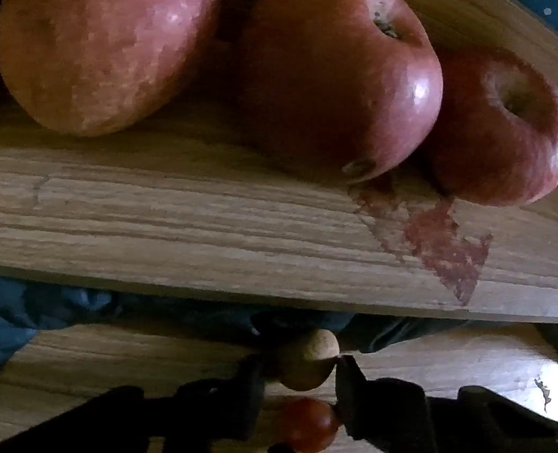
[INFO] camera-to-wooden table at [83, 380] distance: 0.139 meters.
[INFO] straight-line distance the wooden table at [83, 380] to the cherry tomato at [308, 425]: 0.094 meters.
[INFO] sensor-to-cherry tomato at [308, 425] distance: 0.139 meters.
